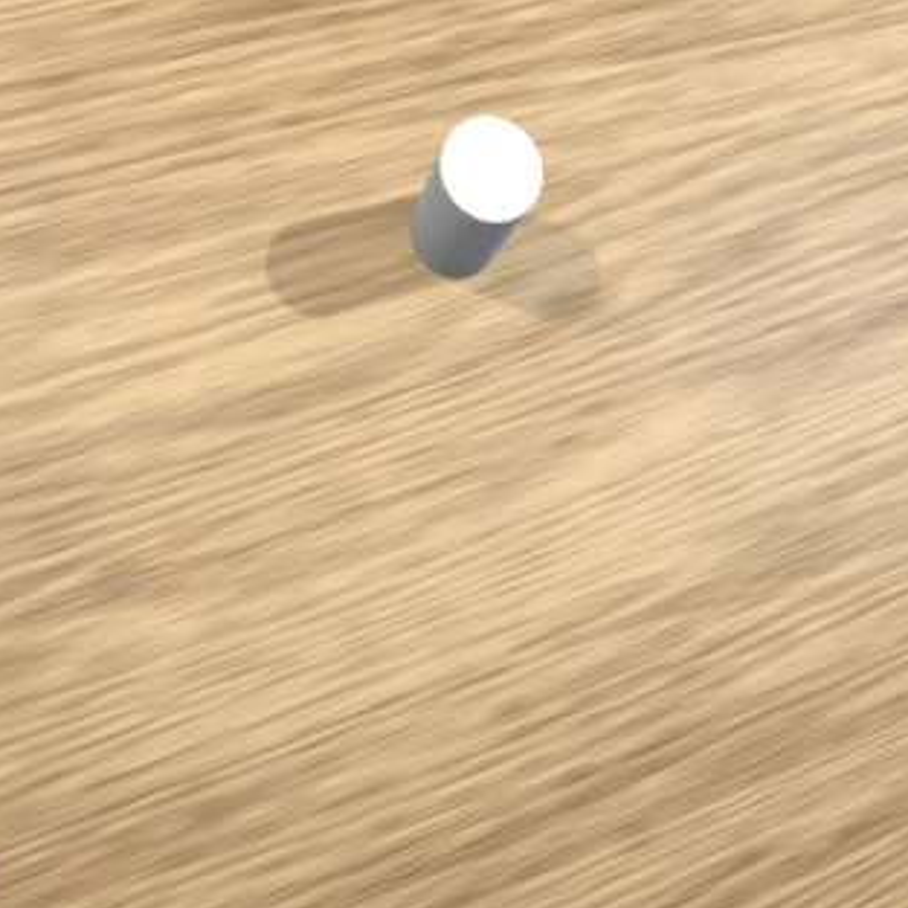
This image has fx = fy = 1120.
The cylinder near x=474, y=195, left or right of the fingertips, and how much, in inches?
Left by 1.2 in
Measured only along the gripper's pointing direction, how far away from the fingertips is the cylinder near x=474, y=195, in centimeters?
About 29.8 cm
